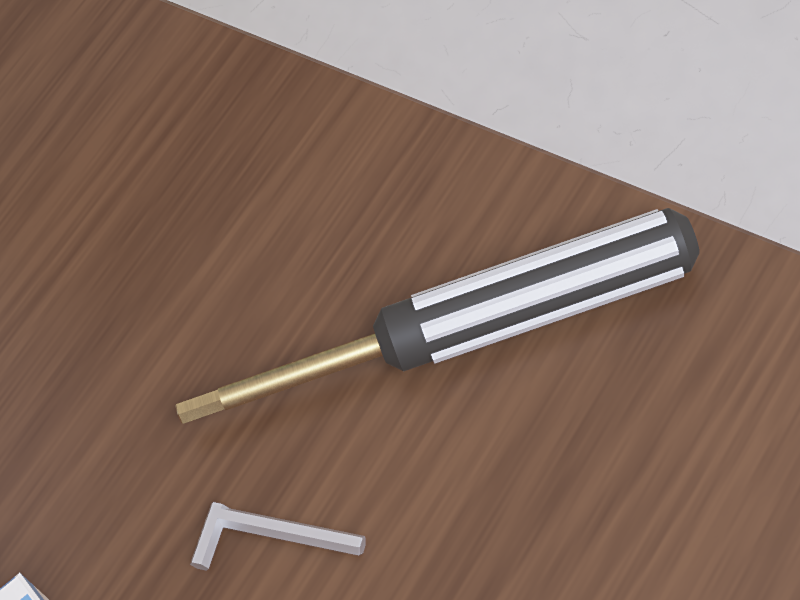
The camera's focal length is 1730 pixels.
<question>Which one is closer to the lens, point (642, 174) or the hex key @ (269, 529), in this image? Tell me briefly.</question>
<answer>the hex key @ (269, 529)</answer>
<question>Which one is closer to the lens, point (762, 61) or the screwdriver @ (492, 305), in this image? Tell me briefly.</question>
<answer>the screwdriver @ (492, 305)</answer>
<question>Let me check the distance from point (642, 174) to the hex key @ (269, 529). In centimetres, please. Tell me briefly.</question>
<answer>They're about 77.9 cm apart.</answer>
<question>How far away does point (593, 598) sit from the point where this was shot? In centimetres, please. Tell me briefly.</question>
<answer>Roughly 34.8 cm from the viewpoint.</answer>
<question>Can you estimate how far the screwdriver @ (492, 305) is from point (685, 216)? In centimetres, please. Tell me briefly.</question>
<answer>I get 4.6 cm.</answer>
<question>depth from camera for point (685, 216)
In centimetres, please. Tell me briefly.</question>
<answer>37.3 cm.</answer>
